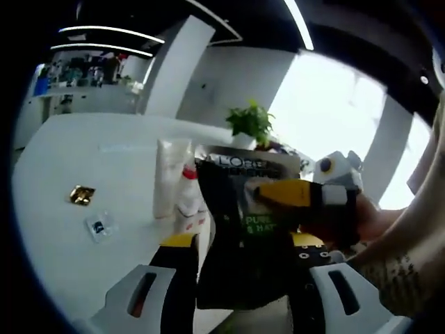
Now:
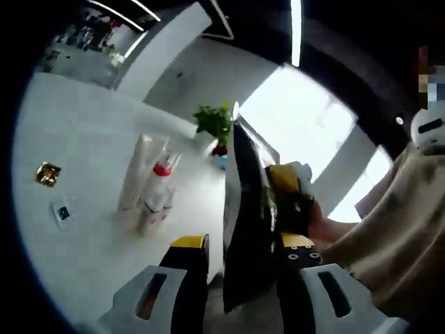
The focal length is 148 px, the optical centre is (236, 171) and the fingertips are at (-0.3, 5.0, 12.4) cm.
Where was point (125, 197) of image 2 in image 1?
[156, 206]
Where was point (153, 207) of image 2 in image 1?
[186, 211]
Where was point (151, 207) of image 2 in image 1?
[184, 211]
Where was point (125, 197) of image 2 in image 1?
[156, 207]
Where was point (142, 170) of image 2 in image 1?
[167, 176]
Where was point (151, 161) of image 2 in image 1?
[177, 166]
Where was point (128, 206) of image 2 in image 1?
[162, 214]
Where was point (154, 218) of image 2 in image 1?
[189, 224]
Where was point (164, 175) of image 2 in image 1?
[194, 177]
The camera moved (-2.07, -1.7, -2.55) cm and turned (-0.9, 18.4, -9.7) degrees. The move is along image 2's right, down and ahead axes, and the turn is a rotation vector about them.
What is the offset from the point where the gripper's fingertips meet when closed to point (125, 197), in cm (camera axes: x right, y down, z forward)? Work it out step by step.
Match in image 1: (156, 206)
Lens distortion: too large to triangulate
Estimated depth ≈ 19.6 cm
Right of the camera ≈ -19.0 cm
Down from the camera ≈ 4.5 cm
Offset = (right, down, depth) − fingertips = (-19.0, 4.5, 19.6) − (-0.3, 5.0, 12.4) = (-18.7, -0.5, 7.2) cm
Would closing now pinch that exact spot? no
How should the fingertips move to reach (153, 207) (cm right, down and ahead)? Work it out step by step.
Match in image 1: (186, 211)
Lens distortion: too large to triangulate
Estimated depth ≈ 20.4 cm
Right of the camera ≈ -13.4 cm
Down from the camera ≈ 5.7 cm
Offset = (right, down, depth) − fingertips = (-13.4, 5.7, 20.4) − (-0.3, 5.0, 12.4) = (-13.1, 0.7, 8.0) cm
Would closing now pinch that exact spot? no
